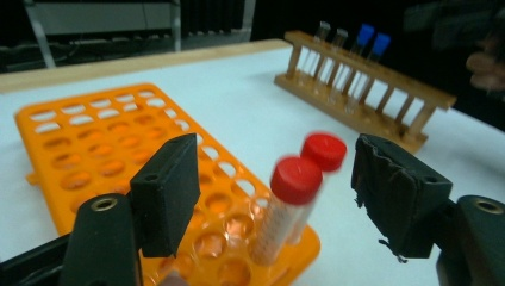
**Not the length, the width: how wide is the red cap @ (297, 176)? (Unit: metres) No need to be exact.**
0.02 m

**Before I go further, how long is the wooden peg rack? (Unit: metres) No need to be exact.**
0.21 m

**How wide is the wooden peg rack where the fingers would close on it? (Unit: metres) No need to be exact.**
0.09 m

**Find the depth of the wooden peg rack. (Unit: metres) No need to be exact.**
0.37 m

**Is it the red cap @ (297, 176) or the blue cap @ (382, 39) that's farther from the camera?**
the blue cap

